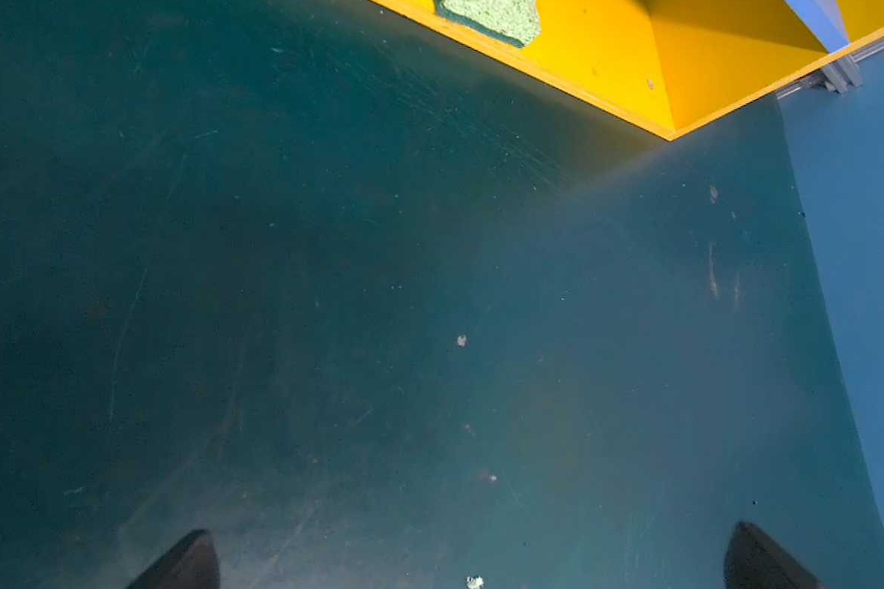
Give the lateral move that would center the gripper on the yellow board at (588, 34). right: 9.4 cm
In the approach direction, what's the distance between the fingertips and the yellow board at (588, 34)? 35.0 cm
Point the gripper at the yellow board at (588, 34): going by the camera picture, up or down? up
